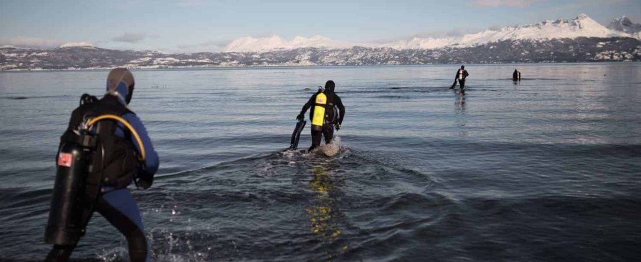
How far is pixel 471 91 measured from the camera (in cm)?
4294

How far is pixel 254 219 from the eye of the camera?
7875 millimetres

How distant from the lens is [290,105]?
32.3 m

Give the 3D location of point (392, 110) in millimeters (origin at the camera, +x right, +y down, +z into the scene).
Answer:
(4339, -1212, 27641)

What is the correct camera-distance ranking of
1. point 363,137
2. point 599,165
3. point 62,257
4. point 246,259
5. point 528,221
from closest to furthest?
point 62,257 < point 246,259 < point 528,221 < point 599,165 < point 363,137

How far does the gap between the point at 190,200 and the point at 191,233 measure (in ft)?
6.35

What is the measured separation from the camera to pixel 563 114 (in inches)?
918

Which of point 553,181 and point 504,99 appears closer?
point 553,181

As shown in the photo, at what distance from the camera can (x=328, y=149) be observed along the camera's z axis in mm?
13570

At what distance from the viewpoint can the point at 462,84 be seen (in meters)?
41.9

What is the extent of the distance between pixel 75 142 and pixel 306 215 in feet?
14.7

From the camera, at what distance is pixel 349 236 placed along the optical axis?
6914 mm

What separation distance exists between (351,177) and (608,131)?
12259 millimetres

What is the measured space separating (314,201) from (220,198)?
74.8 inches

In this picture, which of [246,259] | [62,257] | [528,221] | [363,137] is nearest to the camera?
[62,257]

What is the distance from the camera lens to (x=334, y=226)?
7.40m

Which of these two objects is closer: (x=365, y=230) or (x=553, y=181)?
(x=365, y=230)

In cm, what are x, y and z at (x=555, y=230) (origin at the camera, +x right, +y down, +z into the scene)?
(367, 155, 716)

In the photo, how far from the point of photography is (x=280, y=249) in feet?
21.4

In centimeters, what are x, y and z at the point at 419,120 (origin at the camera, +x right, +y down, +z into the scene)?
(486, -50, 2244)

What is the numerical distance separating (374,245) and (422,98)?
30376mm

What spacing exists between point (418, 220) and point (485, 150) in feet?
25.1

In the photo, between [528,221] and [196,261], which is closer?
[196,261]
